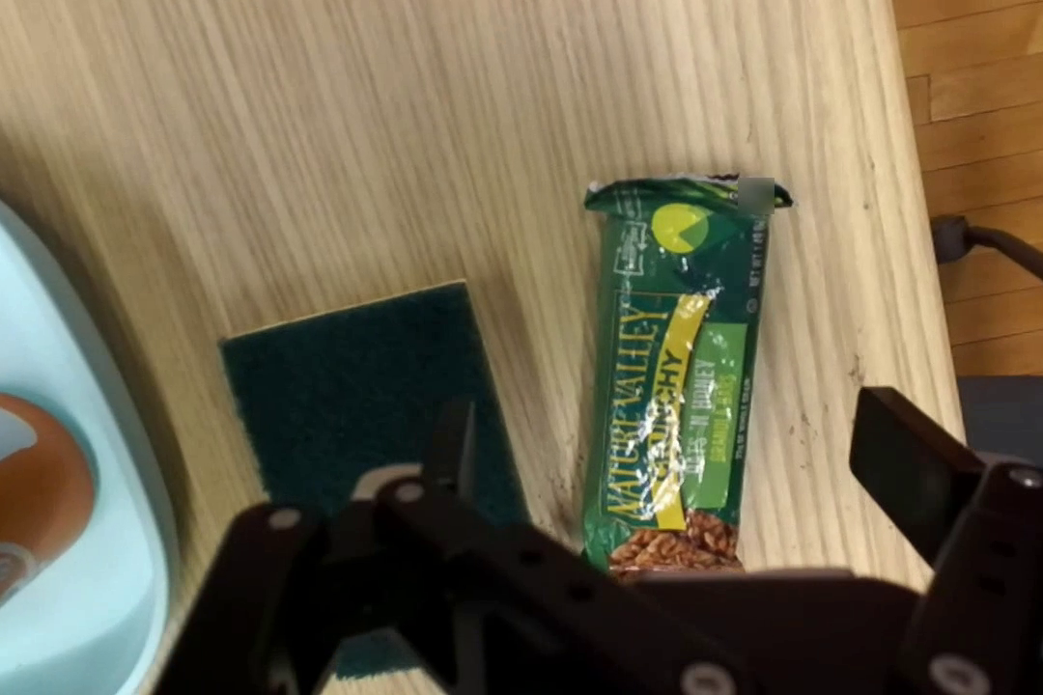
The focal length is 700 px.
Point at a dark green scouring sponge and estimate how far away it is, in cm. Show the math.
Location: (347, 375)
Endpoints: (258, 458), (497, 399)
Size in pixels = √((497 - 258)² + (458 - 399)²) = 246 px
True size ≈ 6.9 cm
Distance = focal length × true size / size in pixels = 700 × 6.9 / 246 = 19.6 cm
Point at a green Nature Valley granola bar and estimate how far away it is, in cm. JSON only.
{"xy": [686, 230], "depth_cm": 18.2}
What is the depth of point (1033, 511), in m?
0.10
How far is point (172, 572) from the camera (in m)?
0.20
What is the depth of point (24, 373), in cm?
20.8
